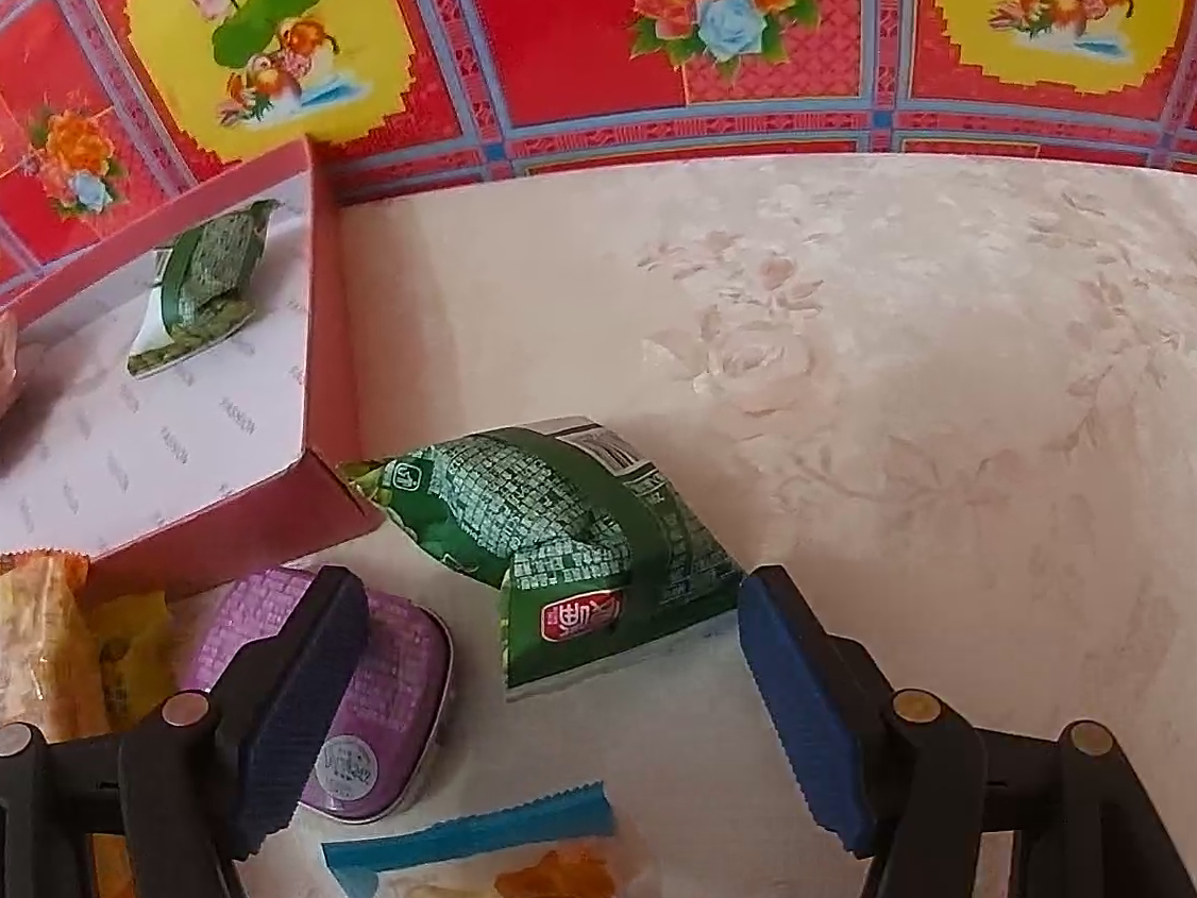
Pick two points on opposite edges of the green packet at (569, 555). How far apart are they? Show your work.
True size ≈ 4.8 cm
Edge pixels: (479, 432), (637, 649)
Apparent size = √((637 − 479)² + (649 − 432)²) = 268 px
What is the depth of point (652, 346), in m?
0.17
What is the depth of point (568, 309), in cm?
18.4
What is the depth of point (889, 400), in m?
0.14
